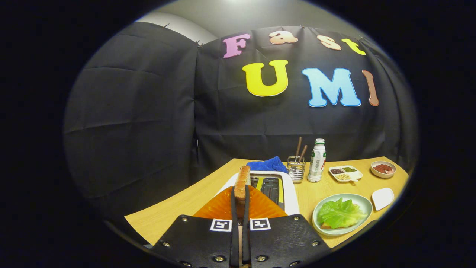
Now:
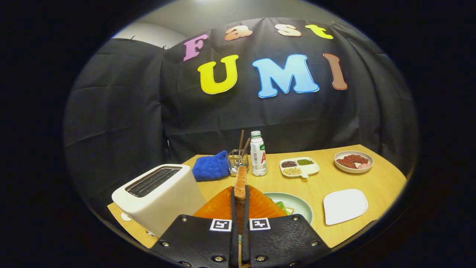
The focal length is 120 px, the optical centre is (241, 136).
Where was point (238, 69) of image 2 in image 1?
[288, 74]
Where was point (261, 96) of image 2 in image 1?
[311, 105]
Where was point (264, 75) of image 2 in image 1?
[315, 84]
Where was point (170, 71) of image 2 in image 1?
[208, 67]
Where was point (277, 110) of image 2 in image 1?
[325, 120]
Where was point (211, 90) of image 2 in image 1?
[258, 92]
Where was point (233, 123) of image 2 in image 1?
[282, 128]
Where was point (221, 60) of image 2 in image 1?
[270, 63]
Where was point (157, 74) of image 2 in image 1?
[192, 68]
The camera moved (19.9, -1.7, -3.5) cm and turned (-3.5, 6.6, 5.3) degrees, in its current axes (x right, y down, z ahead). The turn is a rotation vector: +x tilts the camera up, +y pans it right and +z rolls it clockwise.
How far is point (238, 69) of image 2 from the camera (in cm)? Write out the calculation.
In image 1: (288, 74)
Lens distortion: too large to triangulate
Estimated depth: about 63.9 cm
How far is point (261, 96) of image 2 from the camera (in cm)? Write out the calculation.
In image 1: (311, 105)
Lens distortion: too large to triangulate
Estimated depth: about 64.2 cm
